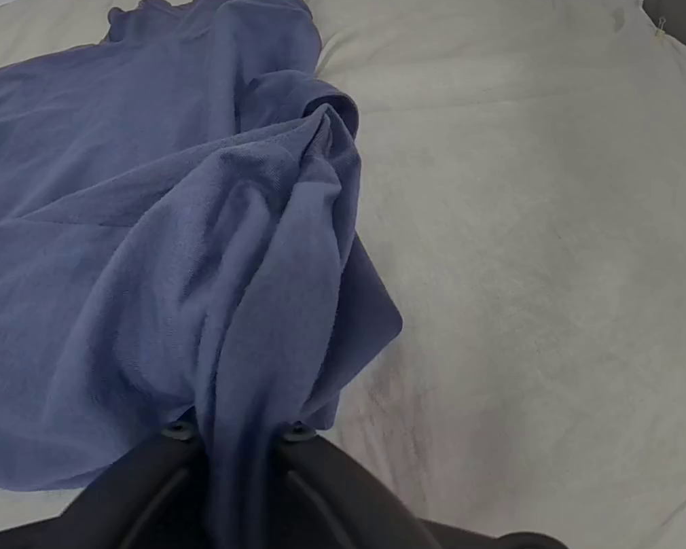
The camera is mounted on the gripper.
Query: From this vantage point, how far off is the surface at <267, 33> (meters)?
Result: 0.227
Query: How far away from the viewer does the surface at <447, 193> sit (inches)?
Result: 7.5
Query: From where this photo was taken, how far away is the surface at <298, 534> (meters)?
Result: 0.071
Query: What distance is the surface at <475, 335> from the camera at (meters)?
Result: 0.152
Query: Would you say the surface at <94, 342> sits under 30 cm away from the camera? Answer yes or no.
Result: Yes
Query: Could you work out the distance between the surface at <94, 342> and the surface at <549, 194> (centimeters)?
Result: 23.1
